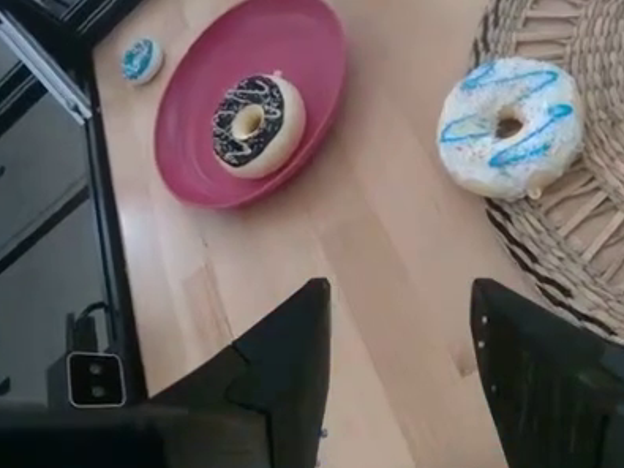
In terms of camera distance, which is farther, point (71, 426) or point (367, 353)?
point (367, 353)

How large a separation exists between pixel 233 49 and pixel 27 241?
1.91 meters

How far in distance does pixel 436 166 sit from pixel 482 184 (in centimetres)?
5.6

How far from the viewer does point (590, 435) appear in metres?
0.06

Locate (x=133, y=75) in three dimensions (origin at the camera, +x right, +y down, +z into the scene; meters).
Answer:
(-0.187, -0.169, 0.553)

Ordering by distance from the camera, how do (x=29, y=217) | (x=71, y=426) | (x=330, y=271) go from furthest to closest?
(x=29, y=217) > (x=330, y=271) > (x=71, y=426)

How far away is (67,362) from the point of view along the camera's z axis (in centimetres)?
38.5

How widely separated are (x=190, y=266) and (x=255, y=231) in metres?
0.07

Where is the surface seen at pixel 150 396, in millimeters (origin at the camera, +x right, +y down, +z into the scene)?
(-125, 126, 417)

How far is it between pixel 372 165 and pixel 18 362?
188.6 centimetres

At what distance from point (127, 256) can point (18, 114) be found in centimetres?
35.4

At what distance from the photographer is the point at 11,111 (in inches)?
27.42

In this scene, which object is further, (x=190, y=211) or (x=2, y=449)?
(x=190, y=211)

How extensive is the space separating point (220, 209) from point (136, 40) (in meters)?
0.30

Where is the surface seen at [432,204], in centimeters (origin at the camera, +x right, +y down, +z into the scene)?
(7.8, -1.9, 32.2)

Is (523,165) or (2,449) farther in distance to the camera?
(523,165)

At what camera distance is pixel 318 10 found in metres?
0.41

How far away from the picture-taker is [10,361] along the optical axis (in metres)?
1.88

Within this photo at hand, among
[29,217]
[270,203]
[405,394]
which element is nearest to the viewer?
[405,394]

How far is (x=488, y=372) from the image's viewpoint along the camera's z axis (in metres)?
0.09

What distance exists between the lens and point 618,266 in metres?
0.25

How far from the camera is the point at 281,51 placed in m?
0.44

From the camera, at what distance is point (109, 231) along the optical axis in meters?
0.51
